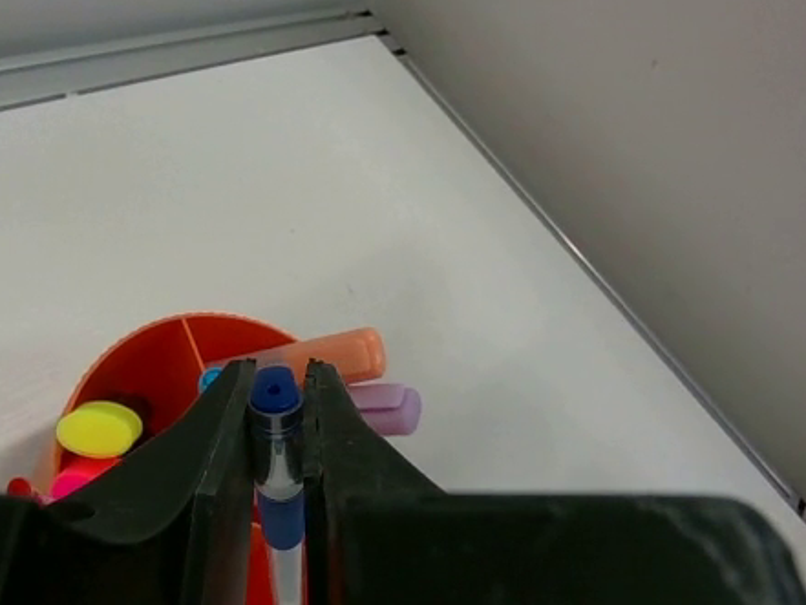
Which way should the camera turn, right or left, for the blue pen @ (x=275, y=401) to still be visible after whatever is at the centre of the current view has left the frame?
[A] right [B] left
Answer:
[B] left
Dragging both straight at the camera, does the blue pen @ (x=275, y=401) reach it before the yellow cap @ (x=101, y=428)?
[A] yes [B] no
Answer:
[A] yes
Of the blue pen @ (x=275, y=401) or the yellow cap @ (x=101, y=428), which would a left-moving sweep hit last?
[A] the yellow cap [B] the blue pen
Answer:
[A] the yellow cap
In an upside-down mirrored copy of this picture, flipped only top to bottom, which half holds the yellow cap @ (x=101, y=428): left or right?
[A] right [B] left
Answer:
[B] left
